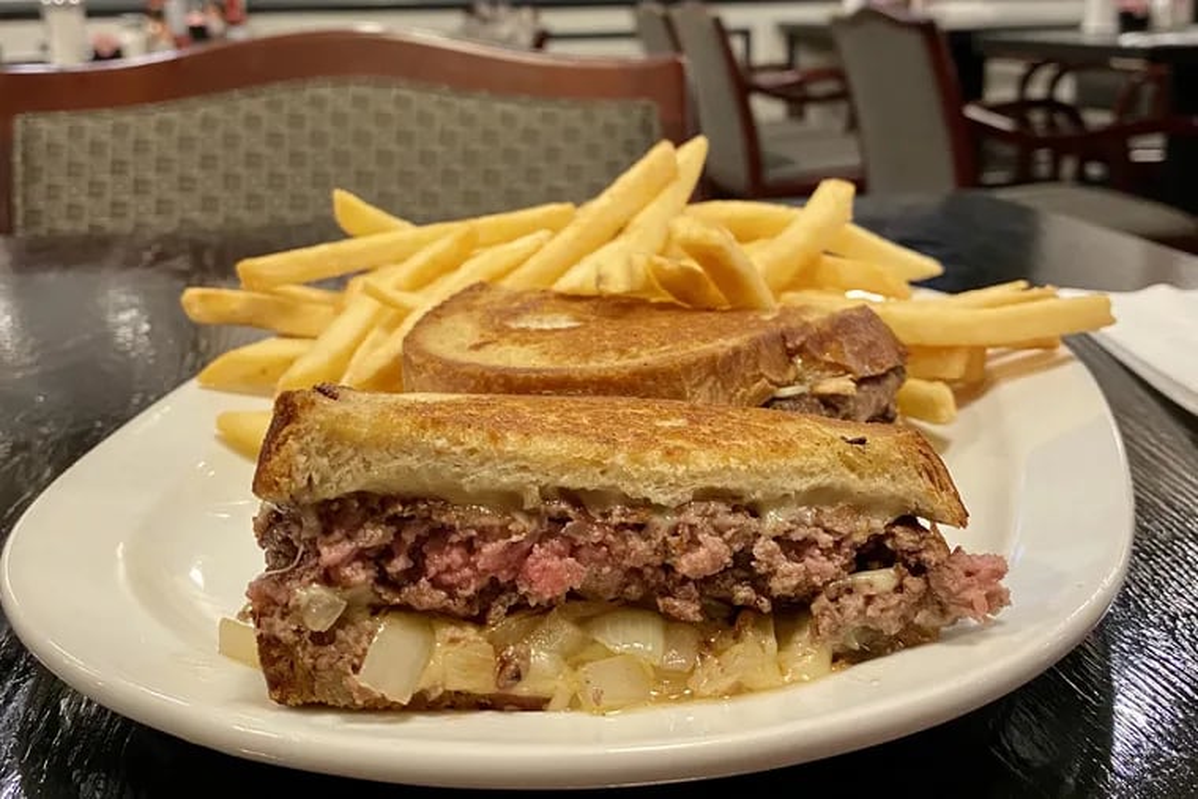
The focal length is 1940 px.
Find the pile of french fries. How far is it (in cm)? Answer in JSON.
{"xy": [610, 262], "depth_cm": 50.3}
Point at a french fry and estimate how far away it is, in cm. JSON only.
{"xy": [974, 319], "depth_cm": 47.6}
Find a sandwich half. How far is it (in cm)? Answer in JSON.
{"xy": [588, 550], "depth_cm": 32.9}
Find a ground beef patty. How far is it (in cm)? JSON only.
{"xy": [621, 557], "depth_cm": 33.0}
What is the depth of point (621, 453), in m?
0.33
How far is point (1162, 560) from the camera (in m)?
0.39
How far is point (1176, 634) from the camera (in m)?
0.36
